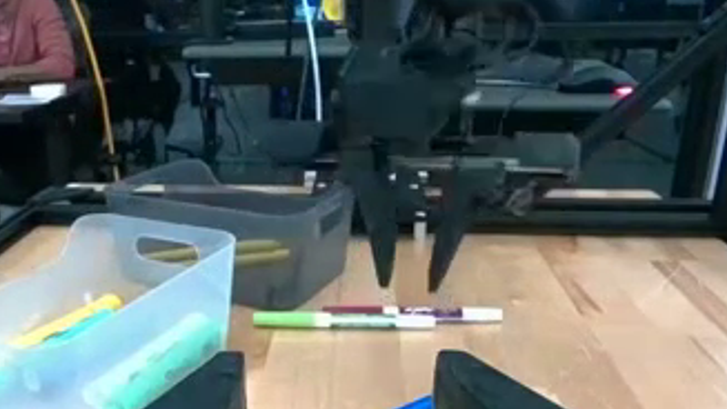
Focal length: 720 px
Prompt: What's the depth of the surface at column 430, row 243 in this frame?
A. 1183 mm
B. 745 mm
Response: B

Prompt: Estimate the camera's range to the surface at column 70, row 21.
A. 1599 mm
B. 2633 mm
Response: B

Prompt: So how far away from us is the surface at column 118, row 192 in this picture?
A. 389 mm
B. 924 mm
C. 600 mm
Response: C

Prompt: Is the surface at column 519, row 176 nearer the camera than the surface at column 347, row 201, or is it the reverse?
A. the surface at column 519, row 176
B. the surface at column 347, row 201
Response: A

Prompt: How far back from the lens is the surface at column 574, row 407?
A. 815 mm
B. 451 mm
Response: B

